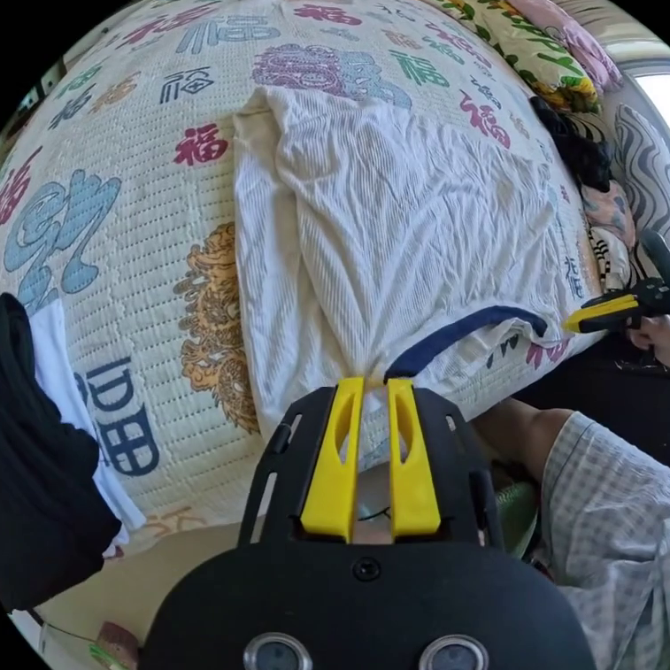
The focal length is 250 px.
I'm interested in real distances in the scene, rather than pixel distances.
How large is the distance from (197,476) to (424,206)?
287mm

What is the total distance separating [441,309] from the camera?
213mm

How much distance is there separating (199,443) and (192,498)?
0.042 m

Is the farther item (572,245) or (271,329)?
(572,245)

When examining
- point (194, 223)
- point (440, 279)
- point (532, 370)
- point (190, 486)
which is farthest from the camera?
point (532, 370)

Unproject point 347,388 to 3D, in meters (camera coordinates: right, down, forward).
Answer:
(0.005, 0.024, 0.112)

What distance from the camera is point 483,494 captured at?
0.054m

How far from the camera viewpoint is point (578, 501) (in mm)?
163

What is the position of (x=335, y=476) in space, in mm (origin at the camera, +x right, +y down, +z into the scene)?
(-1, 43, 69)

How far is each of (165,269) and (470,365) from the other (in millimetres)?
267

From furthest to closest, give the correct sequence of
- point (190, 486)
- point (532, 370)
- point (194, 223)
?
point (532, 370)
point (194, 223)
point (190, 486)

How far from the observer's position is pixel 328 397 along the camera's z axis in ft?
0.345

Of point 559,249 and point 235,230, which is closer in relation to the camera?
point 235,230

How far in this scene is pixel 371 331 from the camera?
181 millimetres

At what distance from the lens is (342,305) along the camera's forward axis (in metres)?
0.173

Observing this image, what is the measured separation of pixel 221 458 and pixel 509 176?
46.3 centimetres

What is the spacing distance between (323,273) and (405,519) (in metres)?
0.150

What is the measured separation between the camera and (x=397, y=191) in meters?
0.202

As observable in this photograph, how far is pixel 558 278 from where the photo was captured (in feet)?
0.958

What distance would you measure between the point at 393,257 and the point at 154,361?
0.194 m

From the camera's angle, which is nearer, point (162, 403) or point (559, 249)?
point (162, 403)

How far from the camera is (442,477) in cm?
6.2

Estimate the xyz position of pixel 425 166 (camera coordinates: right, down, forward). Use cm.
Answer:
(8.3, -17.5, 21.4)
